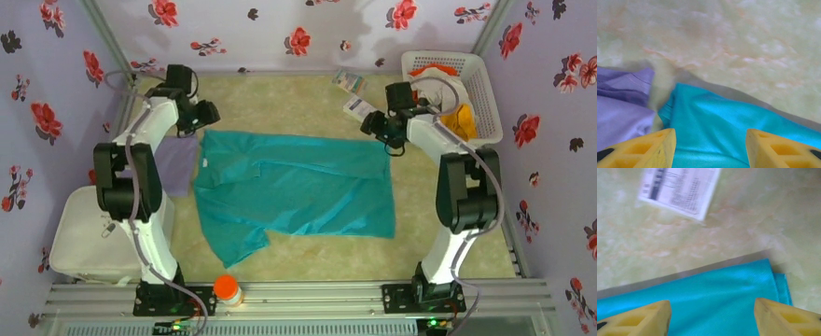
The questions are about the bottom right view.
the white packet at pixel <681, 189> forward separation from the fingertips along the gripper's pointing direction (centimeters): 10.7
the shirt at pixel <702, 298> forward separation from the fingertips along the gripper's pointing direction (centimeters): 6.2
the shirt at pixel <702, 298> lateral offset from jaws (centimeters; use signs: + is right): -1.1
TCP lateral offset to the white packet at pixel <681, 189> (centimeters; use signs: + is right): -3.6
